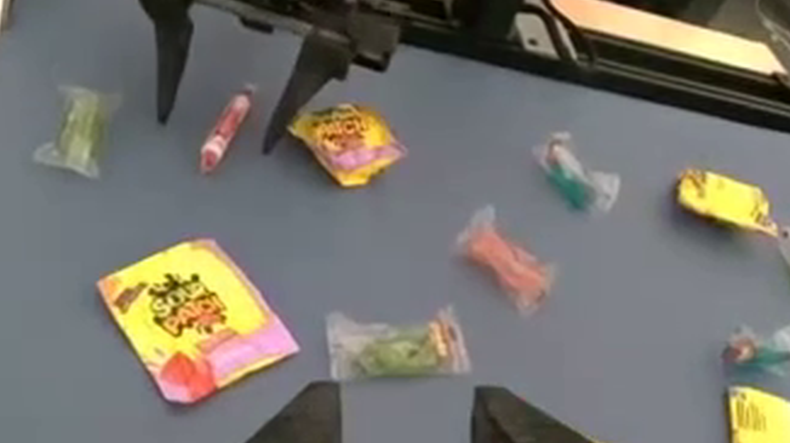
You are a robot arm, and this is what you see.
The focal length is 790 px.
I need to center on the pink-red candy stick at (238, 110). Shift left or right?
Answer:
left
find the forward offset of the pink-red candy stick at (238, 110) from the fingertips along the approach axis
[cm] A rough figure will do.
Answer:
42 cm
